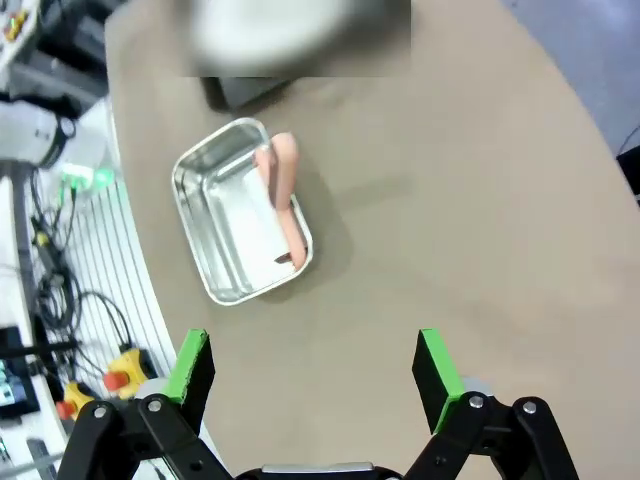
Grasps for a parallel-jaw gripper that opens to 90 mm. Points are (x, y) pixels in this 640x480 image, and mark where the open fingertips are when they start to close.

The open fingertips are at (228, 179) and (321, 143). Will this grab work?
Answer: Yes

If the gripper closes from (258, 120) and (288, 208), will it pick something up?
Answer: No

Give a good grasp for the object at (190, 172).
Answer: [[230, 177], [313, 144]]

